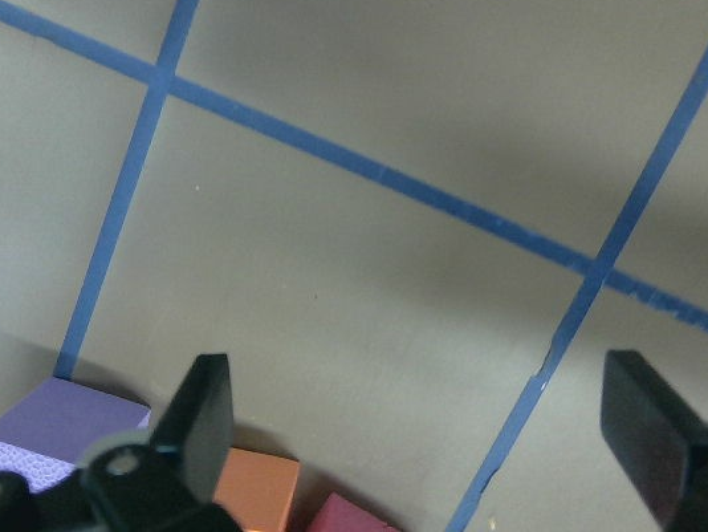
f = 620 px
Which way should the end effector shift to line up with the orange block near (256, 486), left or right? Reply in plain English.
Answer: The lateral correction needed for the orange block near (256, 486) is to the left.
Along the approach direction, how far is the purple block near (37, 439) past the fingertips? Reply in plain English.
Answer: The approach depth from the fingertips to the purple block near (37, 439) is about 11.1 cm.
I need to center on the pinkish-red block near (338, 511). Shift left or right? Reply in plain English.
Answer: Horizontally, the pinkish-red block near (338, 511) is offset from the gripper to the left.
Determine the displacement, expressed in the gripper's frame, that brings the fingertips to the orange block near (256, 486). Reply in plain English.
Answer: The fingertips will meet the orange block near (256, 486) after a gripper-frame move of 7.4 cm to the left, 13.5 cm down and 13.6 cm forward.
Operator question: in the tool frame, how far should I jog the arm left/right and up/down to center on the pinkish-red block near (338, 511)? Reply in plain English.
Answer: In the end effector's frame, pointing the fingers straight at the pinkish-red block near (338, 511) calls for a shift of 3.3 cm to the left and 16.1 cm down.
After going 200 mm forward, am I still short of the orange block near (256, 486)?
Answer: no
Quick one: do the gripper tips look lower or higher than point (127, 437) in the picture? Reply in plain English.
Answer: In the picture, the gripper tips appear higher than point (127, 437).
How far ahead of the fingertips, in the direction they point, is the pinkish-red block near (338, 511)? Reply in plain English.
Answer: Projected onto the approach axis, the distance from the fingertips to the pinkish-red block near (338, 511) comes to 15.1 cm.
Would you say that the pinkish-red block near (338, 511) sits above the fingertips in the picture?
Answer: No.
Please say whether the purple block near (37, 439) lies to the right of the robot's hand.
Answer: no
